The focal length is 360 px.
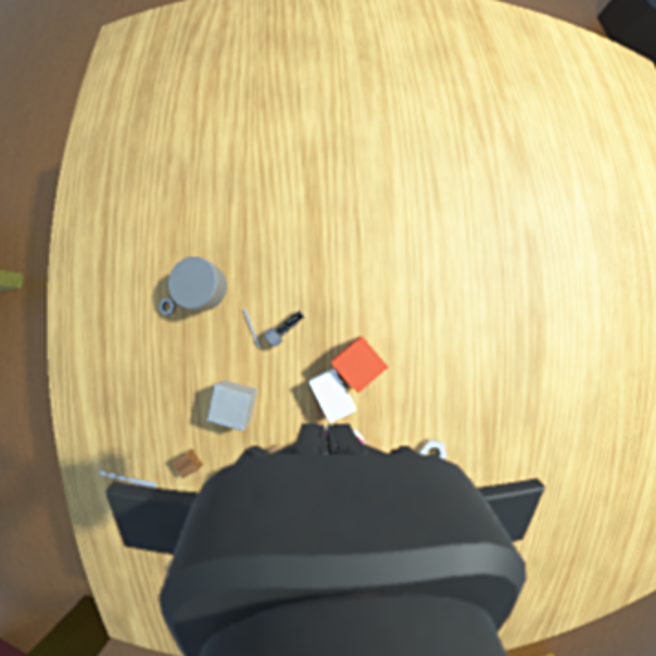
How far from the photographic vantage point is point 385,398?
357 millimetres

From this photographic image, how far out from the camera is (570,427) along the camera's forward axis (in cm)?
35.6

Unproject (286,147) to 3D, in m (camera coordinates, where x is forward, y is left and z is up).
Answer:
(0.361, 0.043, 0.199)

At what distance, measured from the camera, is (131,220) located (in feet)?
1.181

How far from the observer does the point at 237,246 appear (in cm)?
35.9

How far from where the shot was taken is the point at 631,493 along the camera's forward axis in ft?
1.163

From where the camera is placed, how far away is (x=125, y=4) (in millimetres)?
1085

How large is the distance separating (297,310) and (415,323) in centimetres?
11.9

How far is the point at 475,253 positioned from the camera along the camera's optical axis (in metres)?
0.359

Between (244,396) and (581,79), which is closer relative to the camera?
(244,396)

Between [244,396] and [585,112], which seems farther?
[585,112]

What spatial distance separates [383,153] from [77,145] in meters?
0.401

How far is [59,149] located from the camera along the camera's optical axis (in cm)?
107.3

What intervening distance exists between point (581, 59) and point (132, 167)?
68.9cm

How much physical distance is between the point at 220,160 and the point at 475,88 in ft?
1.078

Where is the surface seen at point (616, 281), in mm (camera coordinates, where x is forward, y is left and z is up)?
(359, -373, 63)

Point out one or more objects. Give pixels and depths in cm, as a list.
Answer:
- cylinder (196, 284): 32.1 cm
- cube (231, 405): 32.1 cm
- nut (433, 444): 34.3 cm
- block (360, 363): 32.1 cm
- bolt (283, 328): 34.4 cm
